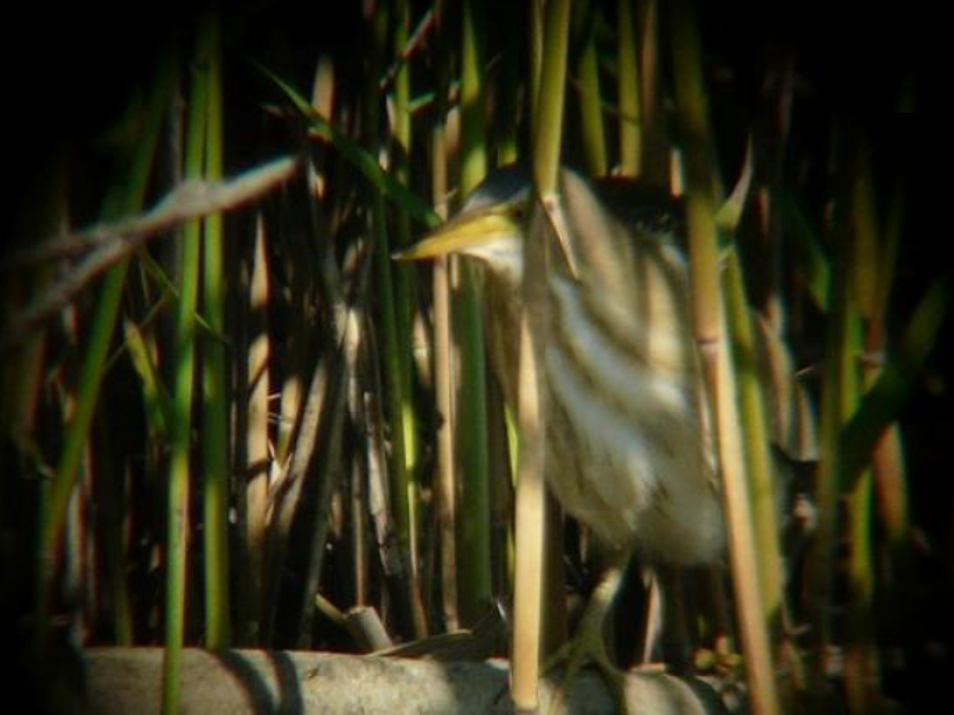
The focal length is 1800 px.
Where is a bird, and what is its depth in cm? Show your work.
Location: (600, 370)
Edge pixels: (520, 166), (620, 700)
Span in the image = sqrt((620 - 520)**2 + (700 - 166)**2) = 543 px
Real span ~ 27.2 cm
Distance = focal length * real span / span in the image = 1800 * 27.2 / 543 = 90.2 cm
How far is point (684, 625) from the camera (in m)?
0.96
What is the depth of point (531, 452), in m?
0.68
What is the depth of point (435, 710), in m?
0.80
